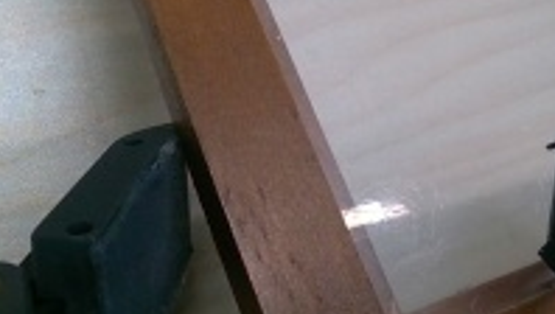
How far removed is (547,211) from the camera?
6.38 inches

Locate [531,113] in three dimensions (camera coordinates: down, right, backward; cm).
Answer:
(-1.3, 7.4, -17.1)

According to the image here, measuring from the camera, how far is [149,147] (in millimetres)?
85

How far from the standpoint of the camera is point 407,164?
0.148m

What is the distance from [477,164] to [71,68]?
0.333 ft

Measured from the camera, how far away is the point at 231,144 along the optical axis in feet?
0.288

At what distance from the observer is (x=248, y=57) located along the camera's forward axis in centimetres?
9.6

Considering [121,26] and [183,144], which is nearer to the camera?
[183,144]

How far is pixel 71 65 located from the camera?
0.404 ft

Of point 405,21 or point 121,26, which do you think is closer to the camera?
point 121,26

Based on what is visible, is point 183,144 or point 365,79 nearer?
point 183,144

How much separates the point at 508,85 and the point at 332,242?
108mm

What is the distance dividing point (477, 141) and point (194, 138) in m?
0.100

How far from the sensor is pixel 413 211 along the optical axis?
0.476 feet

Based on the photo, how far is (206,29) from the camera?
0.092m

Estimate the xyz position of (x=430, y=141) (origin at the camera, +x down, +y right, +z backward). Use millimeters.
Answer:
(-4, 39, -153)

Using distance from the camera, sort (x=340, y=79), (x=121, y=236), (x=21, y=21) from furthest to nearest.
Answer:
(x=340, y=79), (x=21, y=21), (x=121, y=236)

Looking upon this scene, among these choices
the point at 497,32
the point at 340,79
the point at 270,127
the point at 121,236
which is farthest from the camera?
the point at 497,32

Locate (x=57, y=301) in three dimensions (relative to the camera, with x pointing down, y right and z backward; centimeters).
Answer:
(1.5, -2.3, -6.8)

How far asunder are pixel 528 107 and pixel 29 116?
13.1 cm

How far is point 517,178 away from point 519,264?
0.024 m

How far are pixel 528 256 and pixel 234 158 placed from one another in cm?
10.1

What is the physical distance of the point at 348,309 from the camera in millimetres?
83
